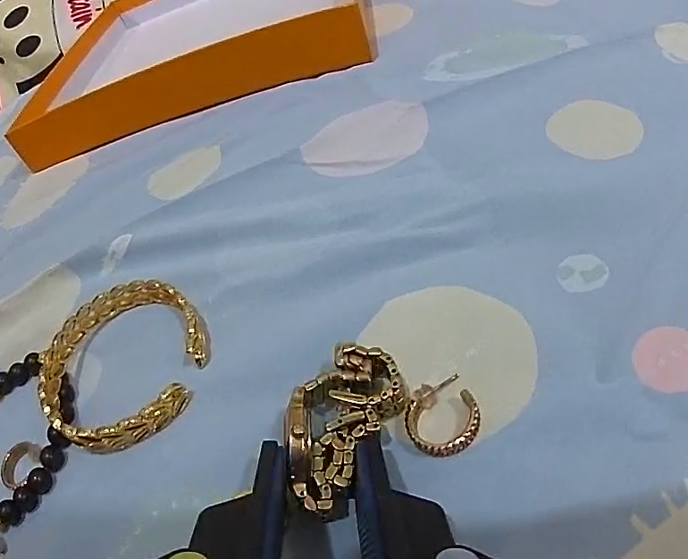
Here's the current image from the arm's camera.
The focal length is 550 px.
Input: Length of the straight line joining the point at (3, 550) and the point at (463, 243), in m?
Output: Straight line: 0.168 metres.
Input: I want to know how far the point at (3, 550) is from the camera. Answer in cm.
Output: I'd say 13.1 centimetres.
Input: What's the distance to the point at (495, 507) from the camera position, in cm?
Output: The depth is 10.7 centimetres.
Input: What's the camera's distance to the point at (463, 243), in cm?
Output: Estimated at 15.6 centimetres.
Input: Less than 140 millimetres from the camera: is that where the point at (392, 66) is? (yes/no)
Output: no
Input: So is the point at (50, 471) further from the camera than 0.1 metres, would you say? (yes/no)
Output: yes
